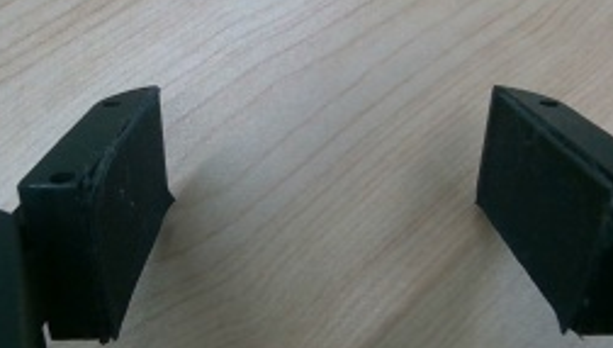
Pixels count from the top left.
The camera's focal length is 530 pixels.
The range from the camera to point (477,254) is 10.6 cm.
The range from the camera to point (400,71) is 12.0 cm.
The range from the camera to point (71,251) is 6.3 cm.
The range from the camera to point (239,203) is 10.9 cm.
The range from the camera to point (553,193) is 7.1 cm.
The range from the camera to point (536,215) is 7.6 cm.
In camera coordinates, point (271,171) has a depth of 11.1 cm.
